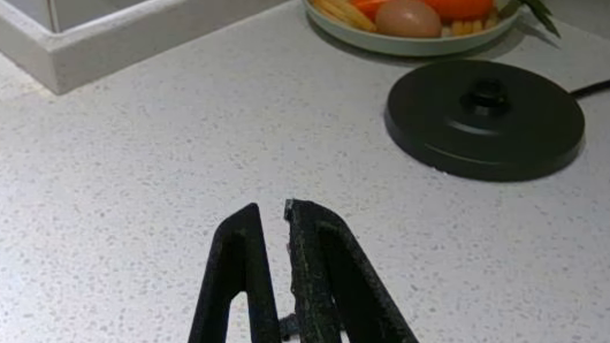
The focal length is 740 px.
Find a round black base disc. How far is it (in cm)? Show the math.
Pixel: (485, 121)
Endpoints: (387, 105), (582, 135)
Span in pixels = √((582 − 387)² + (135 − 105)²) = 197 px
Actual span ≈ 13.8 cm
Depth = focal length × actual span ÷ span in pixels = 740 × 13.8 ÷ 197 = 51.8 cm
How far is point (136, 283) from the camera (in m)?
0.449
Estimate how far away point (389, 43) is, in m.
0.614
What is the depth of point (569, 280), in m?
0.441
